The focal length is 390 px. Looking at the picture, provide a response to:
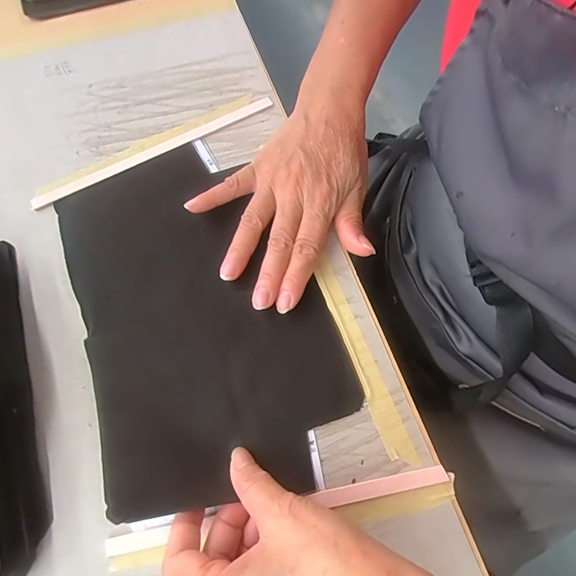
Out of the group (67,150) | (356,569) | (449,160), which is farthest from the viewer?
(67,150)

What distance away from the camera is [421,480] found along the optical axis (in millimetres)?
251

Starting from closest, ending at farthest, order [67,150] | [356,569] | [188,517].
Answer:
[356,569] → [188,517] → [67,150]

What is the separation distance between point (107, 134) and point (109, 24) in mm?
138

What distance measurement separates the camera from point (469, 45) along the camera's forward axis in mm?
231

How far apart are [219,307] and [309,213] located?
0.10m

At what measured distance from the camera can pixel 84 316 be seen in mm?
285

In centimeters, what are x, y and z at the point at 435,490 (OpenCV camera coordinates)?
(9.6, 13.1, 25.0)

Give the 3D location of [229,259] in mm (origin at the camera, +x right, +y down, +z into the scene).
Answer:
(-44, -22, 290)

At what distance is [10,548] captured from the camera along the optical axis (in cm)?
22.3

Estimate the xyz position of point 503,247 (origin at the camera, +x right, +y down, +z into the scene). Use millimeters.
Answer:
(125, -23, 223)

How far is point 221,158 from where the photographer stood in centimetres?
33.2

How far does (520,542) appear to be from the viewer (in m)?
0.36

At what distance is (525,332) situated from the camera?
0.28m

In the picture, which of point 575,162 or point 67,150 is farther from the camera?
point 67,150

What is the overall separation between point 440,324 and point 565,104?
0.651ft

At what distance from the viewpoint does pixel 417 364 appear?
15.19 inches

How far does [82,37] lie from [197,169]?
197 millimetres

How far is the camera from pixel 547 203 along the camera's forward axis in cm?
18.8

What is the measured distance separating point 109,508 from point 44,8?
1.491 ft

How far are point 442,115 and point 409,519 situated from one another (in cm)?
26.7

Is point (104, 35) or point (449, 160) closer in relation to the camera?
point (449, 160)

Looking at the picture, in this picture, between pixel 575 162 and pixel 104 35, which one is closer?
pixel 575 162
